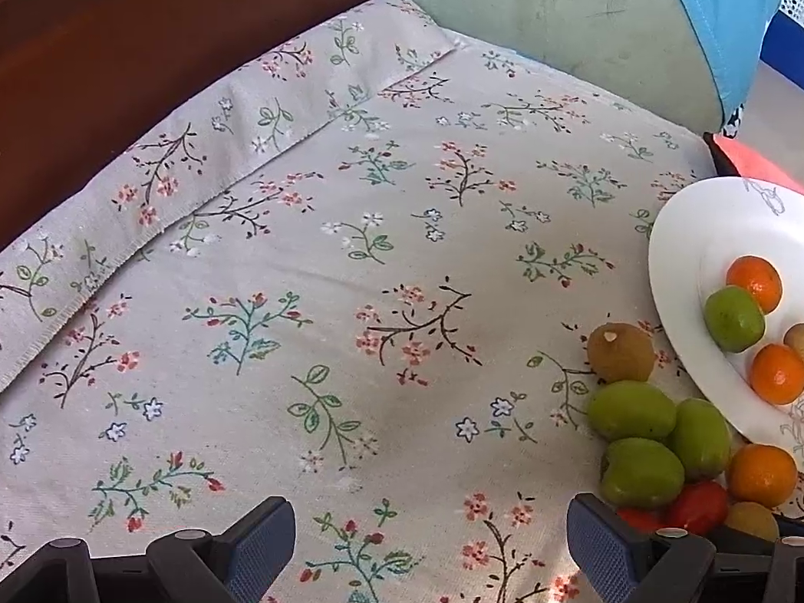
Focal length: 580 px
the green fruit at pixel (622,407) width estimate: 2.3 cm
